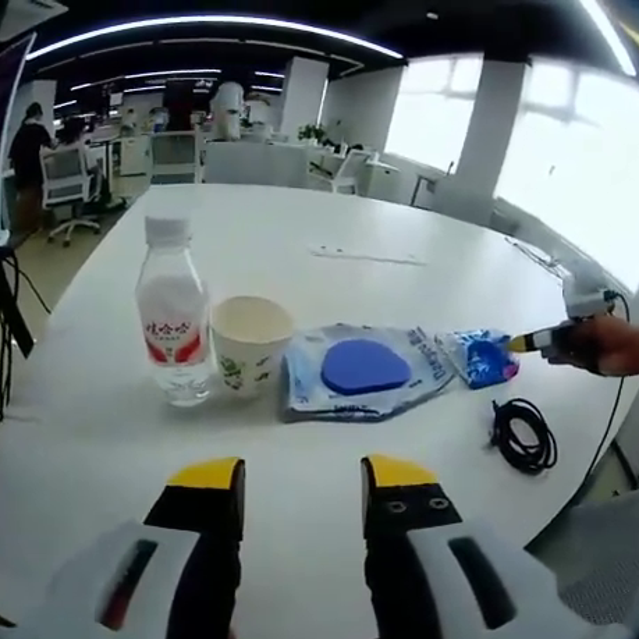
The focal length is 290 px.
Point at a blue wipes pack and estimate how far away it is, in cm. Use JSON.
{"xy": [482, 357], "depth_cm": 37.4}
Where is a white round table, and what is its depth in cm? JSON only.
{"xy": [309, 446], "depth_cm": 25.1}
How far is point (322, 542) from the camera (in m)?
0.183
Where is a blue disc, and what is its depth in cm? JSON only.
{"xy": [362, 372], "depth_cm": 31.9}
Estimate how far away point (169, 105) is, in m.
2.212
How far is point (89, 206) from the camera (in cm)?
225.1
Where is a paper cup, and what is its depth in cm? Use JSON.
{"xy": [251, 343], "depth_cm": 22.6}
